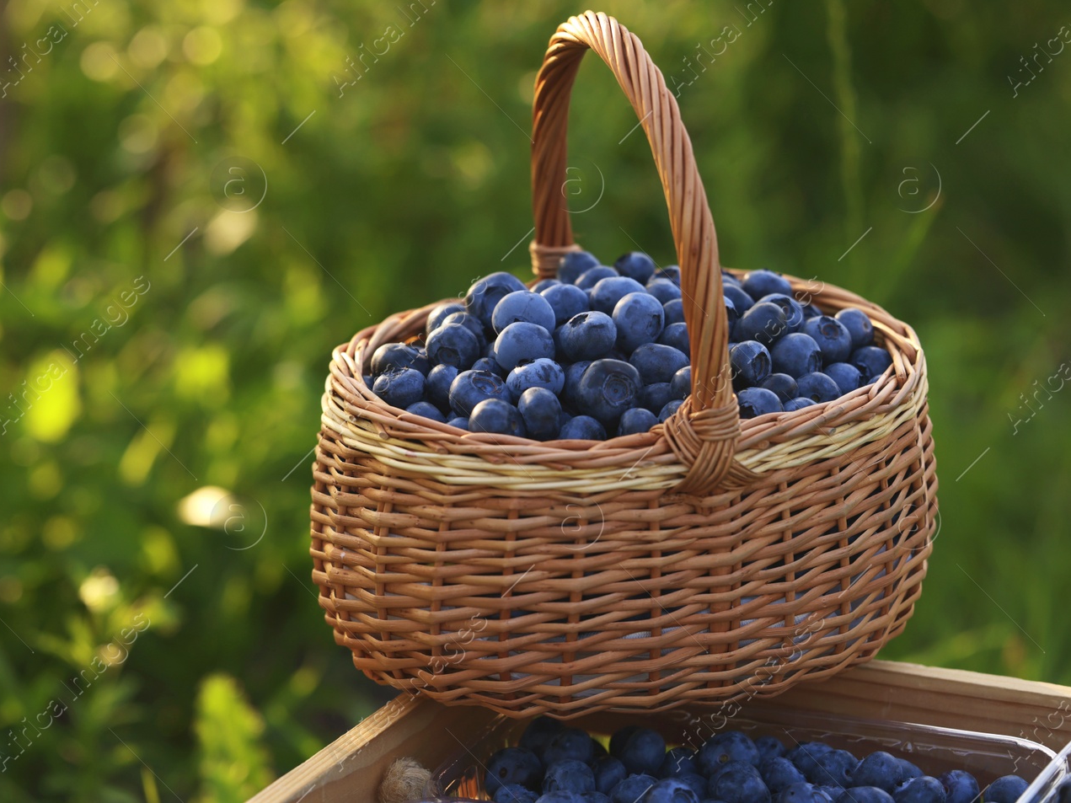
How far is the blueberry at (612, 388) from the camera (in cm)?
182.8
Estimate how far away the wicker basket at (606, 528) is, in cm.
181.2
